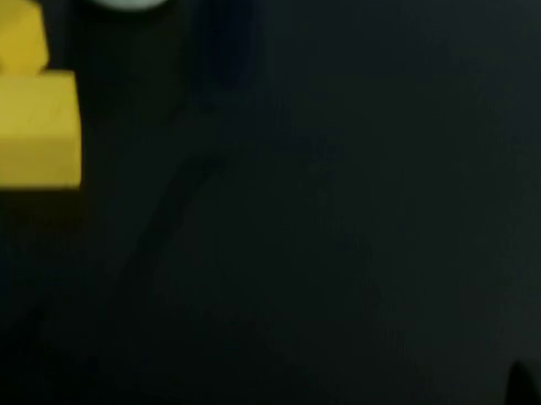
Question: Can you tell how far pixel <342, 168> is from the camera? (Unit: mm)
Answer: 329

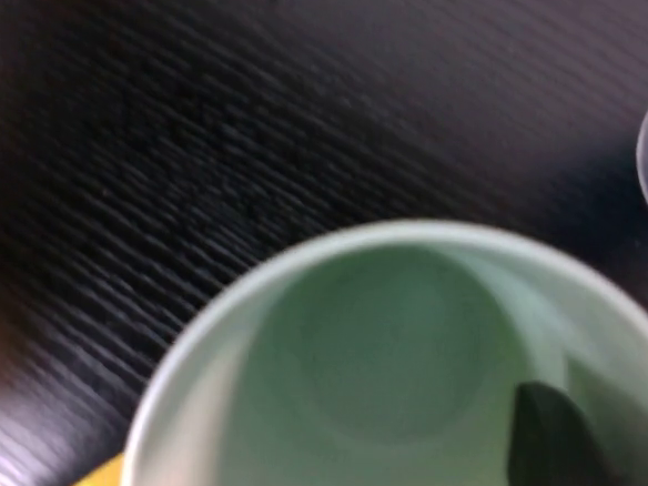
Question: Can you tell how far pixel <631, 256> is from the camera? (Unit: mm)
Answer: 208

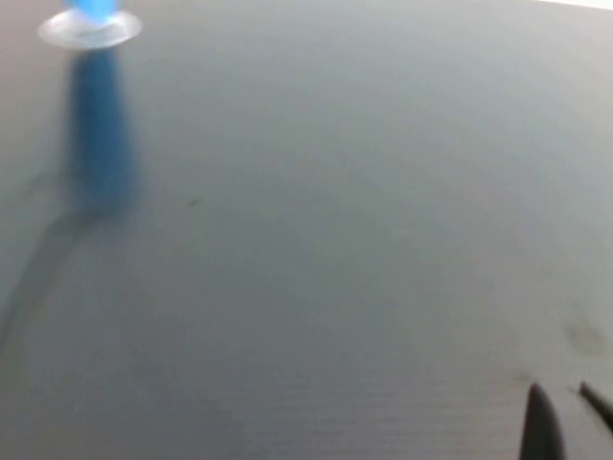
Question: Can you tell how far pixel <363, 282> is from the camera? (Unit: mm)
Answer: 276

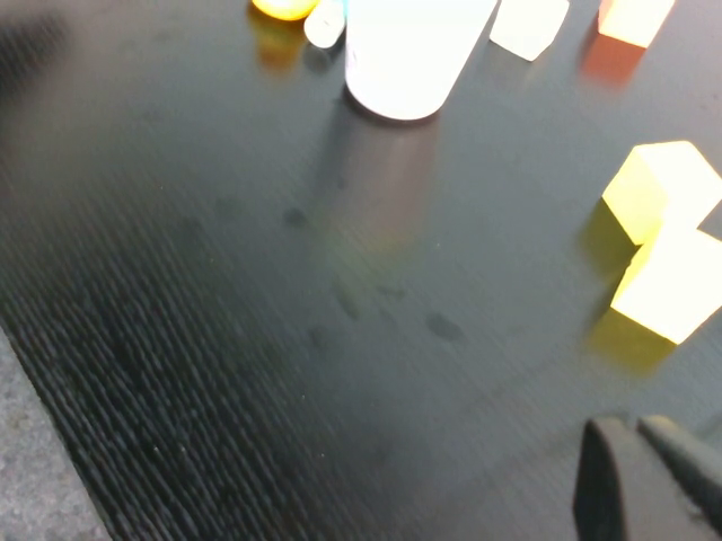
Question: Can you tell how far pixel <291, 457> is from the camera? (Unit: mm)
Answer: 262

